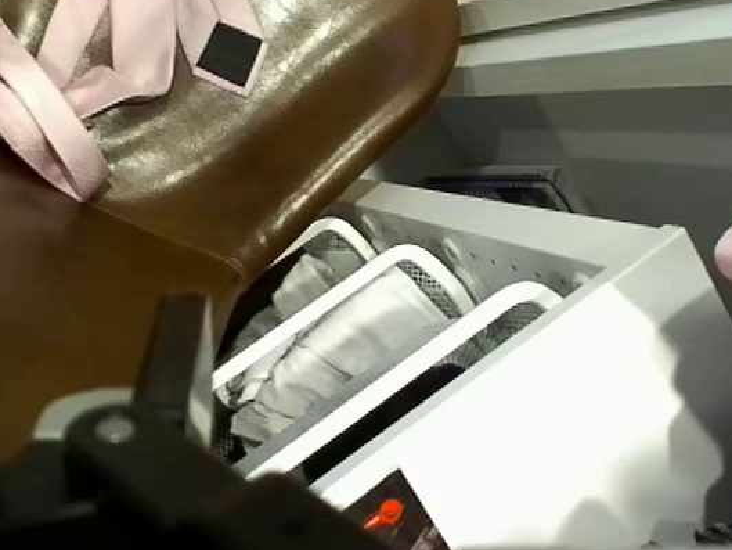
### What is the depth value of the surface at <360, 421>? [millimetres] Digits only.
628

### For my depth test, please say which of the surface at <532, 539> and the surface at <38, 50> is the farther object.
surface at <38, 50>

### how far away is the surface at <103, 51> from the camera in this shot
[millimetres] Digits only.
822

